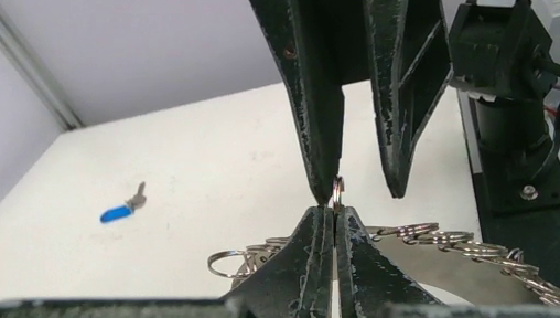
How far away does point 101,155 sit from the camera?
78.2 cm

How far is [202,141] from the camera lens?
699 millimetres

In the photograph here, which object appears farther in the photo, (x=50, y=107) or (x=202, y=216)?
(x=50, y=107)

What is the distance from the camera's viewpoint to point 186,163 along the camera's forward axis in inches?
26.24

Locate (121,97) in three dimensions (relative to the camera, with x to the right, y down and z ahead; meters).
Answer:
(-0.273, -0.107, 0.876)

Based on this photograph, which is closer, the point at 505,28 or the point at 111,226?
the point at 505,28

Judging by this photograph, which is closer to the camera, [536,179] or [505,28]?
[505,28]

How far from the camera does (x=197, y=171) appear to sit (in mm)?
643

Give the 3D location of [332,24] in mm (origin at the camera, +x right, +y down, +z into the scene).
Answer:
(23, -58, 206)

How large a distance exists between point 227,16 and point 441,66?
0.59 m

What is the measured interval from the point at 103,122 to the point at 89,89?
0.07 metres

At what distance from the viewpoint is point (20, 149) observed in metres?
0.85

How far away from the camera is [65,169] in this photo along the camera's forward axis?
0.79 meters

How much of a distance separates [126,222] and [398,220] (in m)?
0.34

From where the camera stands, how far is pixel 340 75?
0.690 ft

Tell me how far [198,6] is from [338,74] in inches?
22.84

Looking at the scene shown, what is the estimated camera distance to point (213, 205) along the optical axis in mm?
572

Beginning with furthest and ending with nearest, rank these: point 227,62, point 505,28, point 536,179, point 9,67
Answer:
point 9,67, point 227,62, point 536,179, point 505,28

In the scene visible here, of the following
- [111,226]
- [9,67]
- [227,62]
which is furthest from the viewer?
[9,67]

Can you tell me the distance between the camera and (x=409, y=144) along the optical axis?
169 mm

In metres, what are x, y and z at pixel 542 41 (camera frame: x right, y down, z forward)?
(0.218, -0.098, 0.372)

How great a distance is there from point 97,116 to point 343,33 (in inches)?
31.12

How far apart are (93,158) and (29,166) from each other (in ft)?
0.51
